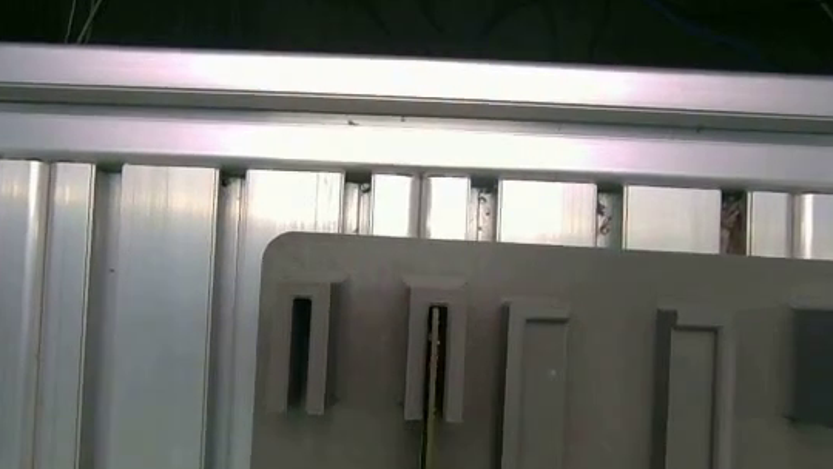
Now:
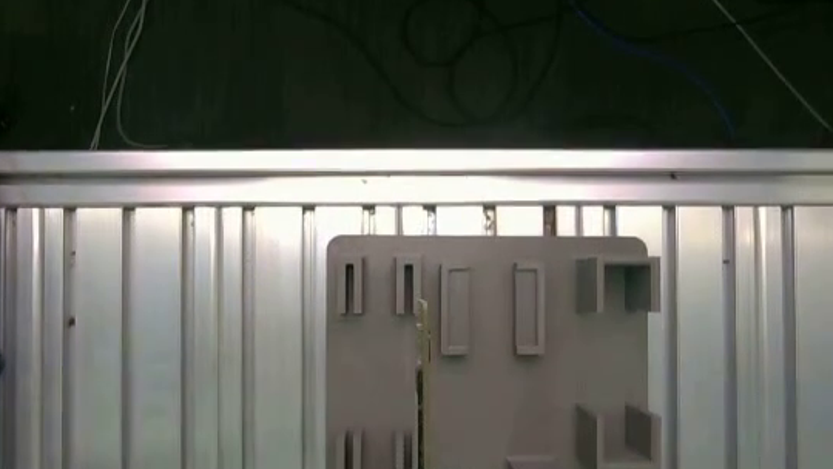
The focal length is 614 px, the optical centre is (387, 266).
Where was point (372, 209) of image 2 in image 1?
[366, 180]
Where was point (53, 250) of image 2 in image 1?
out of view
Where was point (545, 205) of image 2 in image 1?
[717, 191]
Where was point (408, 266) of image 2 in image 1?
[436, 307]
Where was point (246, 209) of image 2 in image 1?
[108, 170]
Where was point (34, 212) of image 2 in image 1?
out of view
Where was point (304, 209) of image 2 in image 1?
[225, 175]
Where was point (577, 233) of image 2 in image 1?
[783, 251]
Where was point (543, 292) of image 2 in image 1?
[726, 375]
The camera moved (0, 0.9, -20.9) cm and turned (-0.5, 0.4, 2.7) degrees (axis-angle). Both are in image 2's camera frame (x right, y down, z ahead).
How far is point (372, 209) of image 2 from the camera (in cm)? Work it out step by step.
In image 1: (366, 180)
Lens distortion: small
Corrected for the turn = (366, 180) rotated by (0.5, -0.4, -2.7) degrees = (358, 176)
Parallax in y = 176 - 209 = -33 px
Pixels from centre = 176 - 266 = -90 px
Depth = (focal length * move down - pixels from centre * move ahead) / parallax = (614 * 0.9 - (-90) * (-20.9)) / (-33) = (552.6 - 1881) / (-33) = -1328.4 / (-33) = 40.3 cm
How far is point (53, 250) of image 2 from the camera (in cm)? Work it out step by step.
In image 1: out of view, so can't triangulate
Depth: about 40.2 cm
